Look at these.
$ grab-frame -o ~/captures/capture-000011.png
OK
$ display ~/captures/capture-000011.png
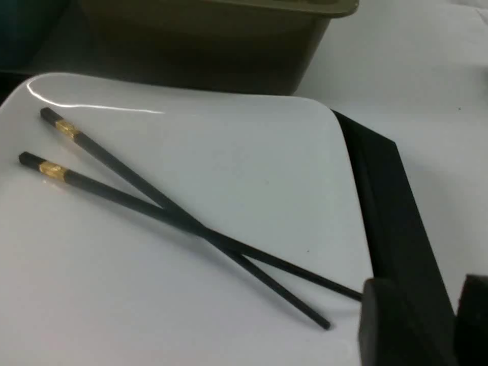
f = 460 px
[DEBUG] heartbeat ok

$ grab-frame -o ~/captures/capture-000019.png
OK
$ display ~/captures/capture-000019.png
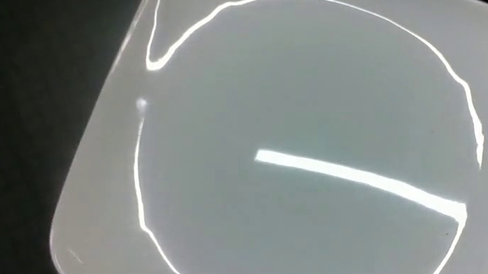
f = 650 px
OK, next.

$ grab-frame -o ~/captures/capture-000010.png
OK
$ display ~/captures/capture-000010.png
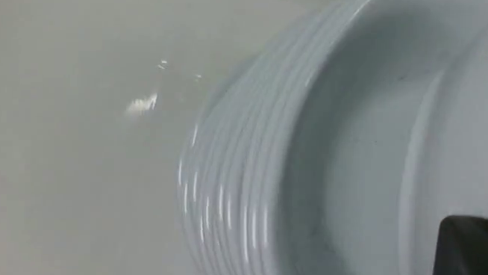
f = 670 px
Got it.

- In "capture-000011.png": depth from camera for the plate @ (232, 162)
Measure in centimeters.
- Somewhere near 30.8 centimetres.
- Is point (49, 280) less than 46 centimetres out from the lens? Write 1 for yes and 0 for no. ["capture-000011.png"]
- 1
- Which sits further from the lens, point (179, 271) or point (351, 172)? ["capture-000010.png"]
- I think point (179, 271).
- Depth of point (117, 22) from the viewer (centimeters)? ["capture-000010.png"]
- I'd estimate 28.0 centimetres.
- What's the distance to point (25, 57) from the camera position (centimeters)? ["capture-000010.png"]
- Around 26.8 centimetres.
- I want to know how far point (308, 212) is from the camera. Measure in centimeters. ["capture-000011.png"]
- 28.3 centimetres, roughly.
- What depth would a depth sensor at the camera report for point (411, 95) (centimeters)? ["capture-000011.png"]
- 42.4 centimetres.
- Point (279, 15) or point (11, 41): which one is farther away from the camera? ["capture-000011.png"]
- Point (11, 41) is further away.
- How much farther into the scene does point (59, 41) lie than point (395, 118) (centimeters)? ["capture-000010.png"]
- By about 5.9 centimetres.
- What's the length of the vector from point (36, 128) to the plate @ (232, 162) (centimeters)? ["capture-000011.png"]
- Around 13.0 centimetres.
